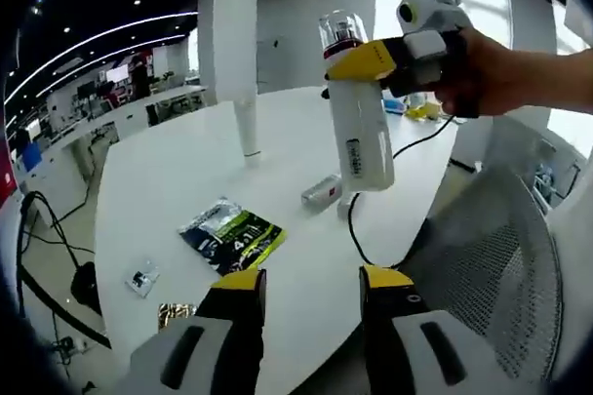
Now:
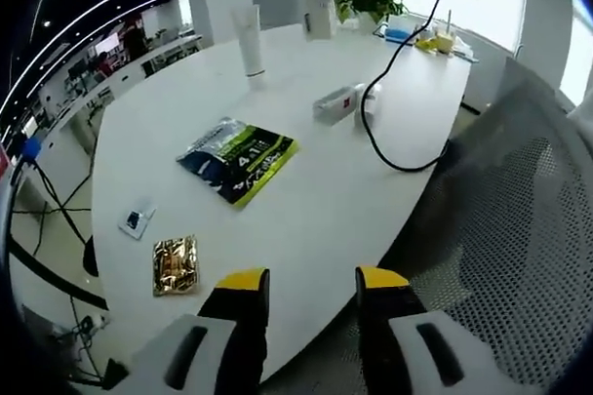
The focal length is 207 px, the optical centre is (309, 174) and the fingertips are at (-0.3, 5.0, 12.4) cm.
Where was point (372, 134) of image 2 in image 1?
[353, 223]
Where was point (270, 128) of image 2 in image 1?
[262, 215]
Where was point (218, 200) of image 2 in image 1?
[216, 277]
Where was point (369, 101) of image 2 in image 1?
[351, 192]
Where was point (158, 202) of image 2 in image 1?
[161, 267]
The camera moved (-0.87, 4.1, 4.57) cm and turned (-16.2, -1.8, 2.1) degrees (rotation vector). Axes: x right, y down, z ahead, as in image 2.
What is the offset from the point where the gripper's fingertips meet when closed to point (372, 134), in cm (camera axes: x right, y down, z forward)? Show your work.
Match in image 1: (353, 223)
Lens distortion: too large to triangulate
Depth ≈ 28.5 cm
Right of the camera ≈ 9.0 cm
Down from the camera ≈ -5.8 cm
From the fingertips = (right, down, depth) - fingertips = (9.0, -5.8, 28.5) - (-0.3, 5.0, 12.4) = (9.3, -10.8, 16.1) cm
Would the fingertips close on that exact spot? no
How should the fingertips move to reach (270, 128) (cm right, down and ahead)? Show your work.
Match in image 1: (262, 215)
Lens distortion: too large to triangulate
Depth ≈ 30.3 cm
Right of the camera ≈ -5.9 cm
Down from the camera ≈ -7.0 cm
From the fingertips = (right, down, depth) - fingertips = (-5.9, -7.0, 30.3) - (-0.3, 5.0, 12.4) = (-5.6, -12.0, 17.9) cm
Would the fingertips close on that exact spot? no
